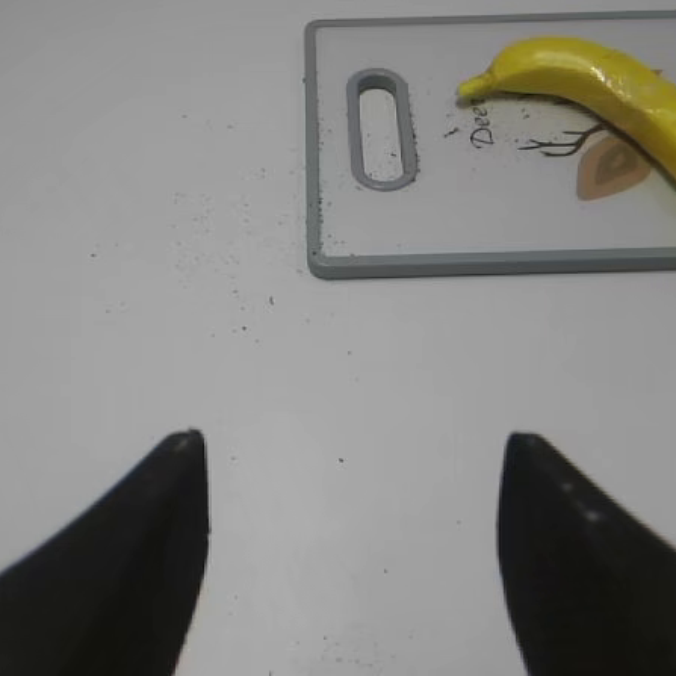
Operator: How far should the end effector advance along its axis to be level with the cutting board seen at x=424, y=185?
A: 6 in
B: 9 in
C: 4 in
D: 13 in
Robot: D
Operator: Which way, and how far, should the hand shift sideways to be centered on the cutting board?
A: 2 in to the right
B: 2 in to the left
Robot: A
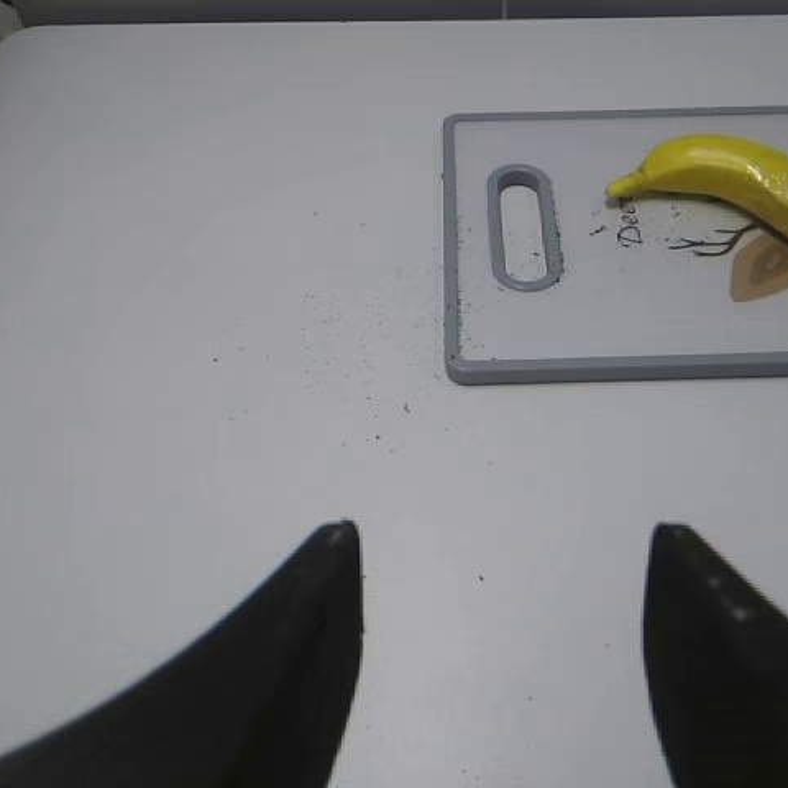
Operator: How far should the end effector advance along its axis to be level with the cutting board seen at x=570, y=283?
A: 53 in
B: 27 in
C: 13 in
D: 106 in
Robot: C
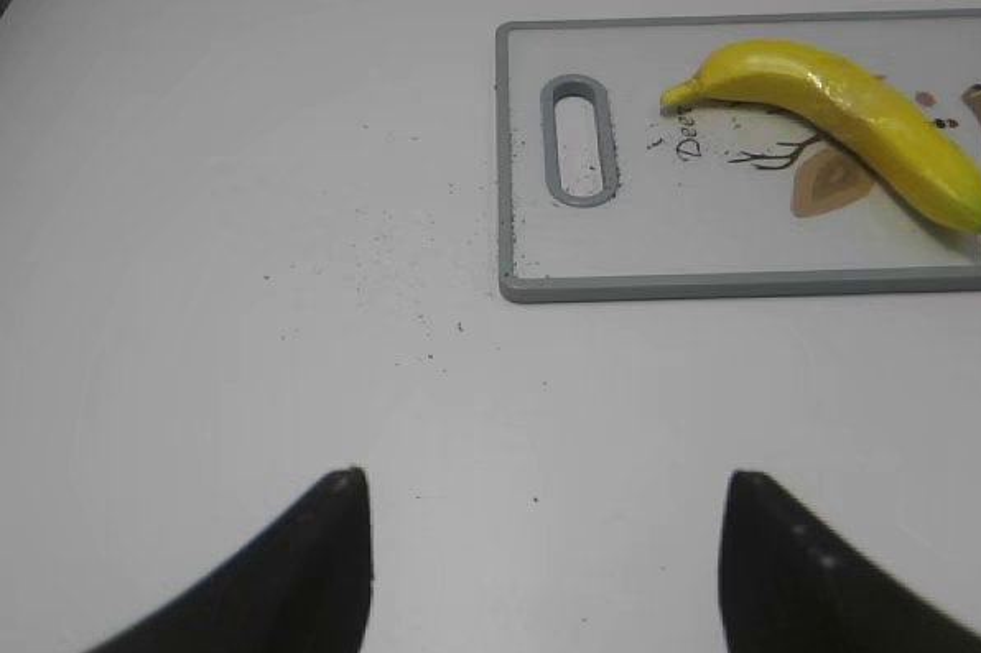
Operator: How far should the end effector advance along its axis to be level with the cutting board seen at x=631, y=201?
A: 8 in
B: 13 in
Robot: B
